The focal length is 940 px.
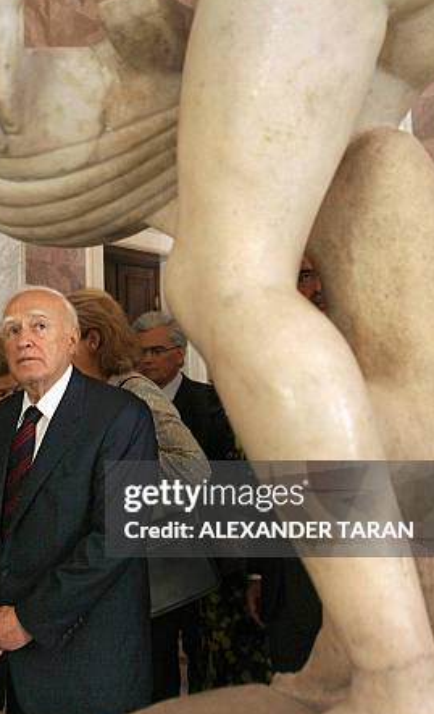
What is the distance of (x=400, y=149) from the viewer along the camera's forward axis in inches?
52.6

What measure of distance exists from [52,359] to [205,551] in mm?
581

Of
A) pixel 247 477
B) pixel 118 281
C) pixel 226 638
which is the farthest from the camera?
pixel 118 281

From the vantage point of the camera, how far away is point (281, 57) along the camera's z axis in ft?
3.75

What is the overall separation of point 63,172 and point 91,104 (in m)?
0.11

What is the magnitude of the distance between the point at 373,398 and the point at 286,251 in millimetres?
272

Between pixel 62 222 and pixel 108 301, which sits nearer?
pixel 62 222

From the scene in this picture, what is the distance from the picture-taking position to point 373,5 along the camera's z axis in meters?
1.17

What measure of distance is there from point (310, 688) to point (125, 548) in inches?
22.6

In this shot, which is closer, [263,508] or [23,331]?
[263,508]

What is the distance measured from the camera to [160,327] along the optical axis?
3.20m

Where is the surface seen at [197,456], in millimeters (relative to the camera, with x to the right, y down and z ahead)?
(-51, 258, 2449)

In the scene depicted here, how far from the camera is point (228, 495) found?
1.87m

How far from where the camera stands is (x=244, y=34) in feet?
3.81

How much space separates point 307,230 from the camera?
1.19 m

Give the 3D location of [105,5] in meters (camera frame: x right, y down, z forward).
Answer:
(-0.16, -0.50, 1.32)

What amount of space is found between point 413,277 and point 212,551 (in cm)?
109

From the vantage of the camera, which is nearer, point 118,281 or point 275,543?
point 275,543

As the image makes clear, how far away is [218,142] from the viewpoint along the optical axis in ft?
3.85

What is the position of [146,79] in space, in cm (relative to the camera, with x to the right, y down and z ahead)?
(-11, -42, 140)

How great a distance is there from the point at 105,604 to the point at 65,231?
1.02m

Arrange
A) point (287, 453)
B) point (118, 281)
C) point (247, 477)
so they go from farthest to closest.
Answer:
point (118, 281) > point (247, 477) > point (287, 453)

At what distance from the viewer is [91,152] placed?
140cm
